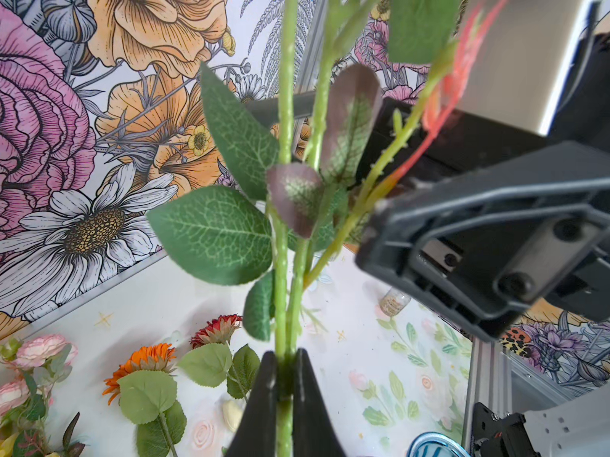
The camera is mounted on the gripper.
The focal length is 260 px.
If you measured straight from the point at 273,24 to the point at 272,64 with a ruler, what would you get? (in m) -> 0.077 m
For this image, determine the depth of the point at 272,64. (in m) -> 0.603 m
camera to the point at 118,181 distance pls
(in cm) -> 43.3 cm
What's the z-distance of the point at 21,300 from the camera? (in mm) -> 404 mm
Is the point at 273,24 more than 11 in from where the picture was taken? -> Yes
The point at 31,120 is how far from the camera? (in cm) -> 29.3 cm
